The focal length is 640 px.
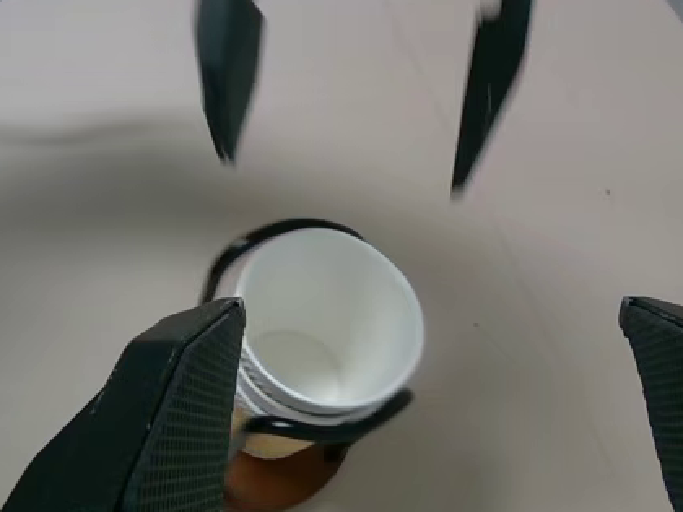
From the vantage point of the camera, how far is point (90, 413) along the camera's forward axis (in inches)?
2.75

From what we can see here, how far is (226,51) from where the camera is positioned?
0.194m

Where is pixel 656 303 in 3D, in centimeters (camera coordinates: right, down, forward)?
(4.9, 0.7, 9.7)

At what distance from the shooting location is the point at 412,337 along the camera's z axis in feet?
0.855

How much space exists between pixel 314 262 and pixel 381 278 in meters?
0.030

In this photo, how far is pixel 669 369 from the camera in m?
0.088

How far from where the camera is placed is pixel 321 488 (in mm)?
328

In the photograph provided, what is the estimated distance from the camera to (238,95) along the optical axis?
20.5cm

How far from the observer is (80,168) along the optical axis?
0.381 metres

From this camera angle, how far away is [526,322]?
1.401 feet

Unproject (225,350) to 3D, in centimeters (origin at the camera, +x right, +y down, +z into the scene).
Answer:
(-1.7, 1.4, 9.5)

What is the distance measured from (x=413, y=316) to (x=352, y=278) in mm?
35

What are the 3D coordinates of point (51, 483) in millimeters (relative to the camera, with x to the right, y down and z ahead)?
(-28, 22, 62)

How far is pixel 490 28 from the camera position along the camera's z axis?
0.177 metres
